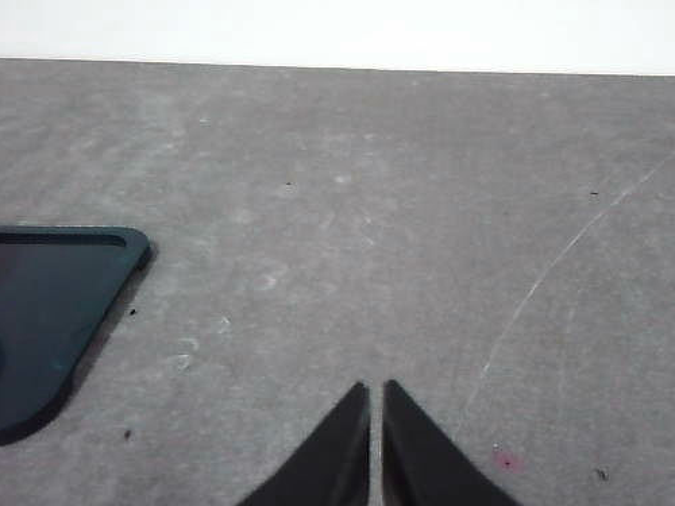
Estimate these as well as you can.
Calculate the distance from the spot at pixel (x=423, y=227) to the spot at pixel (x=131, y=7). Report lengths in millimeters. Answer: The straight-line distance between the spot at pixel (x=423, y=227) and the spot at pixel (x=131, y=7) is 450 millimeters.
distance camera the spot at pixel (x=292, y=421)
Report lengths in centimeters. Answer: The camera sees the spot at pixel (x=292, y=421) at a depth of 26.6 centimeters.
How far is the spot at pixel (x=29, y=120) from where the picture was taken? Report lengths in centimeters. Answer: From the lens, the spot at pixel (x=29, y=120) is about 55.5 centimeters away.
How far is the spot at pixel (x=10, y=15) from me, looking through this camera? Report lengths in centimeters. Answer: The spot at pixel (x=10, y=15) sits 67.9 centimeters from the camera.
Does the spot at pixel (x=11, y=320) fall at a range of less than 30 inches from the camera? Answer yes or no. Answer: Yes
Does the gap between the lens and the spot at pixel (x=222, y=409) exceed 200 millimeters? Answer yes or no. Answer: Yes
